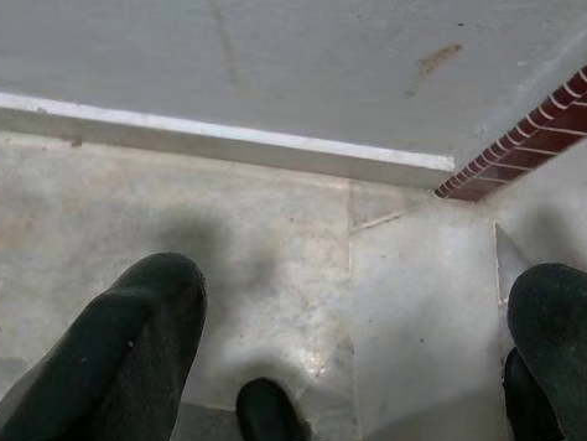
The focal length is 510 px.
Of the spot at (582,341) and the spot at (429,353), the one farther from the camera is the spot at (429,353).
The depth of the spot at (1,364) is 645 mm.
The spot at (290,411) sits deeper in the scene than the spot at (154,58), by 144 mm.
